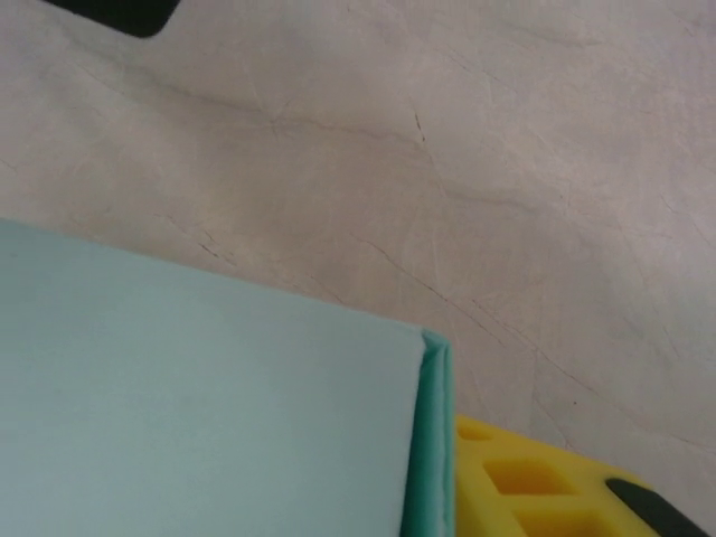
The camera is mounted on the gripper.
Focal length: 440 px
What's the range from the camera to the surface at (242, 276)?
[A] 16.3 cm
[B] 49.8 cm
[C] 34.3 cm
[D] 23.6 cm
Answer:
[A] 16.3 cm
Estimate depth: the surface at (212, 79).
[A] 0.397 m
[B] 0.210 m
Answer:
[B] 0.210 m
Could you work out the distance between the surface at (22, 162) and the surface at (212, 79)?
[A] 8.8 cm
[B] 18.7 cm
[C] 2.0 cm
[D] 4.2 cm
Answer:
[A] 8.8 cm
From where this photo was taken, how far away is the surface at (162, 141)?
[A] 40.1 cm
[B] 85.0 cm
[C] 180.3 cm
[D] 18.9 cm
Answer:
[D] 18.9 cm
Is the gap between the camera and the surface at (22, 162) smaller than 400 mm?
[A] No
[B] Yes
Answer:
[B] Yes
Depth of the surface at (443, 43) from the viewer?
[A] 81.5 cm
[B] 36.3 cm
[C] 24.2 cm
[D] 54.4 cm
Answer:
[C] 24.2 cm
